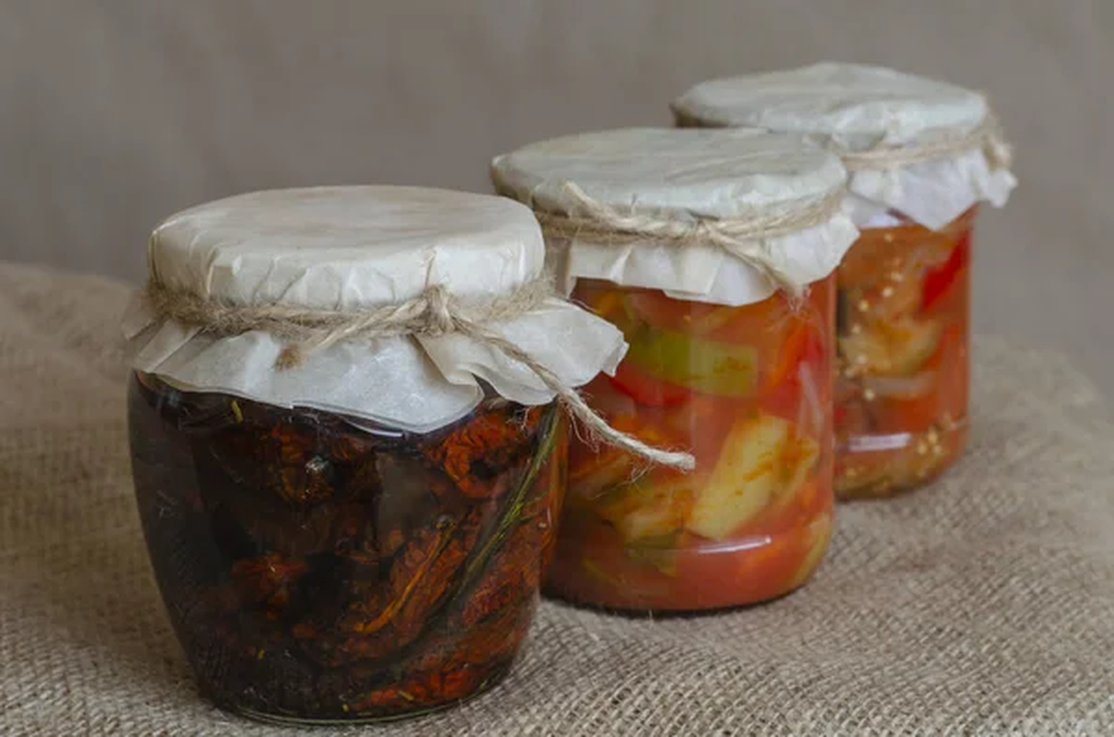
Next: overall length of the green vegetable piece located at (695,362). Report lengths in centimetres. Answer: 3.1
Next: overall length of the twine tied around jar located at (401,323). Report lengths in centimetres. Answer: 12.1
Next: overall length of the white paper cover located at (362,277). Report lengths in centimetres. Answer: 10.3
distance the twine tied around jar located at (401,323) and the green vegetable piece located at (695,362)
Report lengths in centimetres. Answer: 11.0
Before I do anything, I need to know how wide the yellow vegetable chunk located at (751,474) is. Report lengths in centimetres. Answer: 1.9
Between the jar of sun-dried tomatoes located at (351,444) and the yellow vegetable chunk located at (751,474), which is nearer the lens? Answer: jar of sun-dried tomatoes
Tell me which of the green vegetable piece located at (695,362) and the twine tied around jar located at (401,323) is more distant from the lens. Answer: green vegetable piece
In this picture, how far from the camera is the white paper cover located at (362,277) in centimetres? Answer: 56.0
